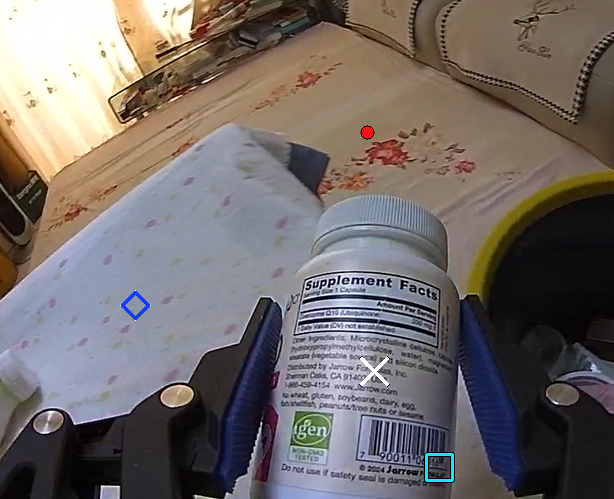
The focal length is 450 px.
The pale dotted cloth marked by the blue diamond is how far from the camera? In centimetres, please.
32.2 cm
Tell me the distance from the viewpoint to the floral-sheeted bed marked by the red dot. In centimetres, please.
131.6 cm
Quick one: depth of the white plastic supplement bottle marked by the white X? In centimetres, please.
8.9 cm
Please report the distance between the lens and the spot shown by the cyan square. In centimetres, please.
8.4 cm
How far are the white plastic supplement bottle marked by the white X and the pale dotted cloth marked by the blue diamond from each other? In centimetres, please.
27.5 cm
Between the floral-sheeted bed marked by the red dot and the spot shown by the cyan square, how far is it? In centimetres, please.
130.6 cm
